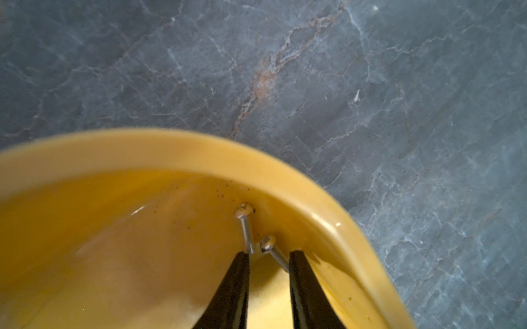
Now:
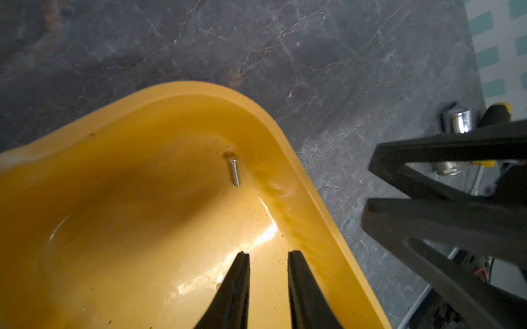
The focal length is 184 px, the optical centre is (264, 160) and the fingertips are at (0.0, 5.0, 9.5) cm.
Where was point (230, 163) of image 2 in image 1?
[242, 220]
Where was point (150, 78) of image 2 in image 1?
[136, 83]
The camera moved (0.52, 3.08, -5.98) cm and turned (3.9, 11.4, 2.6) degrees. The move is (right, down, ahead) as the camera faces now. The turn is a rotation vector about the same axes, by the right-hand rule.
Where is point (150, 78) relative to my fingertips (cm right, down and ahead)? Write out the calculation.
Same point in image 1: (136, 83)
Lens distortion: small
Corrected for the turn = (136, 83) rotated by (-3.9, -11.4, -2.6) degrees = (73, 92)
Disparity in x = 73 − 150 = -77 px
Pixels from centre = 73 − 264 = -191 px
Depth = (focal length × move right − pixels from centre × move ahead) ÷ disparity = (184 × 0.52 − (-191) × (-5.98)) ÷ (-77) = (95.68 − 1142.18) ÷ (-77) = -1046.5 ÷ (-77) = 13.6 cm
Right of the camera ≈ -8.5 cm
Down from the camera ≈ -5.7 cm
From the fingertips = (right, down, depth) − fingertips = (-8.5, -5.7, 13.6) − (0.0, 5.0, 9.5) = (-8.5, -10.7, 4.1) cm
Between the fingers? no
